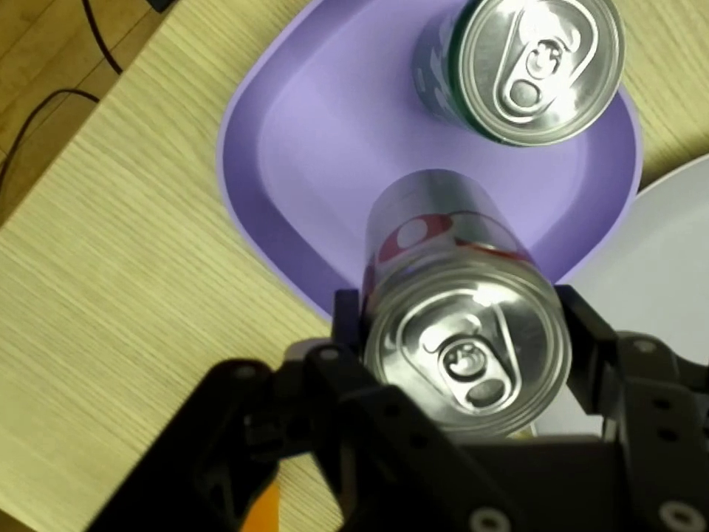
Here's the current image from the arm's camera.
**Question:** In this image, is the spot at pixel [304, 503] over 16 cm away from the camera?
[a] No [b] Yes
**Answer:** [b]

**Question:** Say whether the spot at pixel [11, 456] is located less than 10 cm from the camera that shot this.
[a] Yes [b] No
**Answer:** [b]

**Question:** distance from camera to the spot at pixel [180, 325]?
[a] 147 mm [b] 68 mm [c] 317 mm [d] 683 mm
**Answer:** [c]

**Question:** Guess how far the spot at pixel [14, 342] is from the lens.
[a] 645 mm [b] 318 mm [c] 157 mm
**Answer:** [b]

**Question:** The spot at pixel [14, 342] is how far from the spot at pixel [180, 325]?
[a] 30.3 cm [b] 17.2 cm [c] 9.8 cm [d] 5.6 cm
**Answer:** [c]

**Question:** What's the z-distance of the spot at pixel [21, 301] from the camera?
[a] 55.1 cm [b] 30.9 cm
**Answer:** [b]

